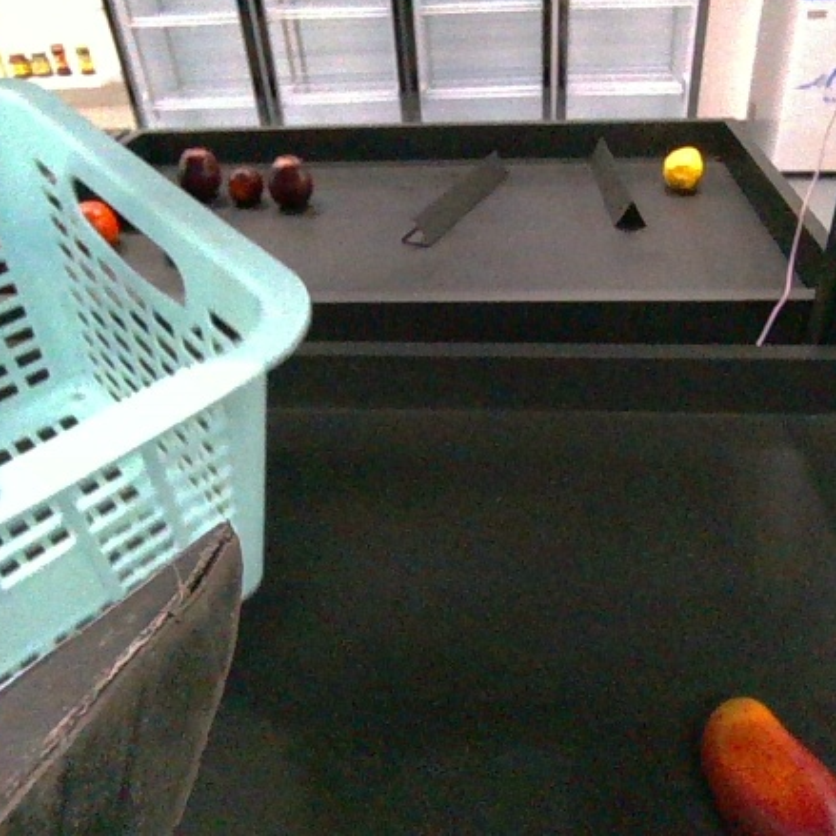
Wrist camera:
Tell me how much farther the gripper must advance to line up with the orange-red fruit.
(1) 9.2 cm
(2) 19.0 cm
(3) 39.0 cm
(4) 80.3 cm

2

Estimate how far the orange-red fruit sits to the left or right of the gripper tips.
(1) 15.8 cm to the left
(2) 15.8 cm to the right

2

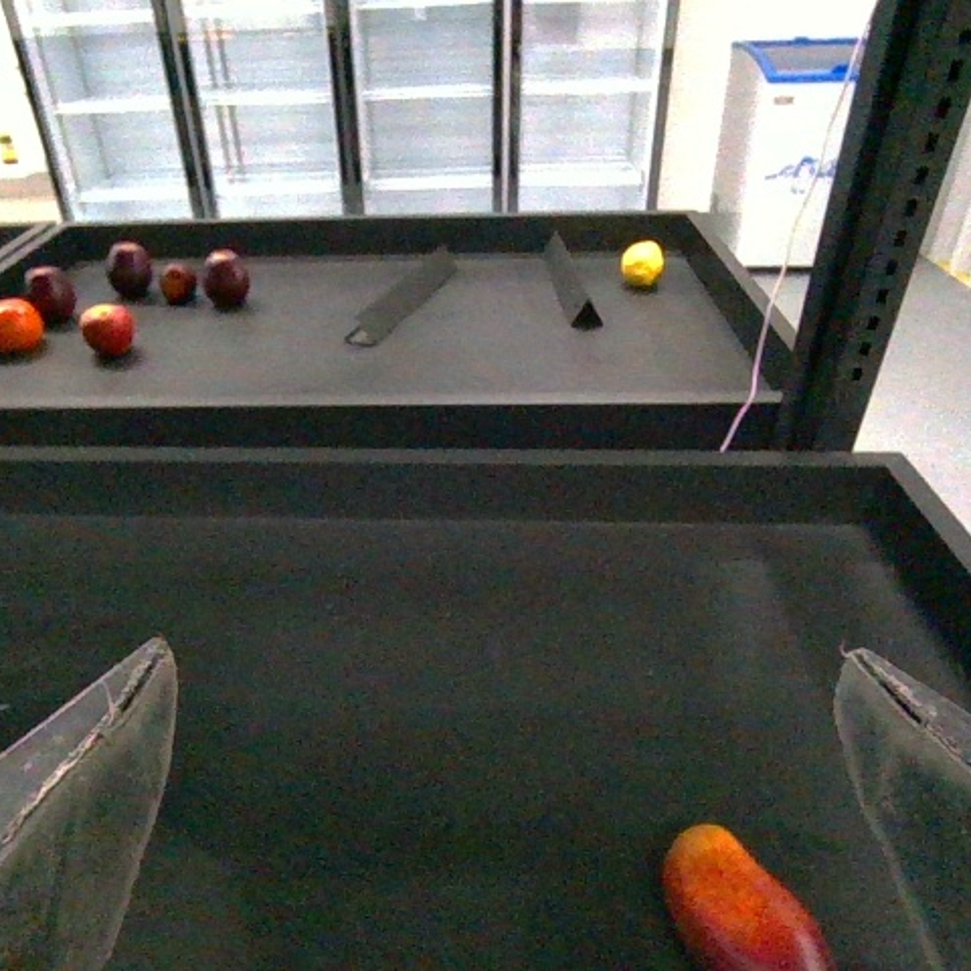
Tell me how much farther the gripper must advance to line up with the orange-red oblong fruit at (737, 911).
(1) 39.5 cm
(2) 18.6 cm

2

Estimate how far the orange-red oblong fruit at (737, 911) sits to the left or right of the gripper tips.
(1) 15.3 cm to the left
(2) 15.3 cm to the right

2

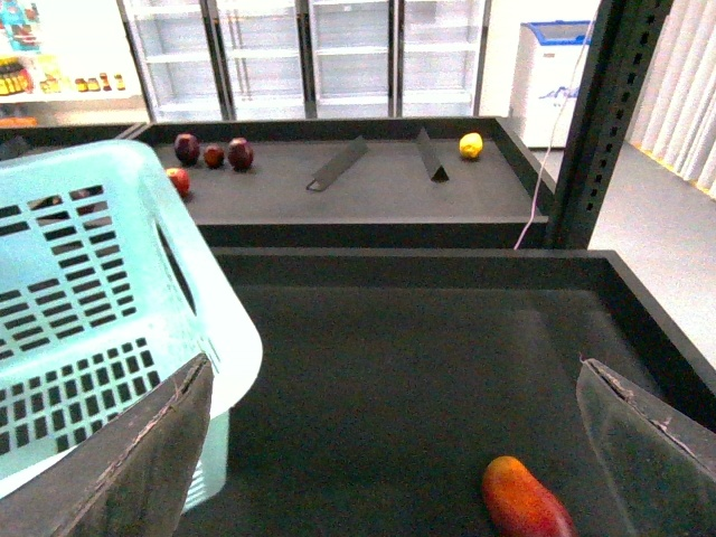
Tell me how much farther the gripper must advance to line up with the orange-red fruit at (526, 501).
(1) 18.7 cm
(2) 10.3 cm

1

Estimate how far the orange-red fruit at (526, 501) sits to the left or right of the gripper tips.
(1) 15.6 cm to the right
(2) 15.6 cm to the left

1

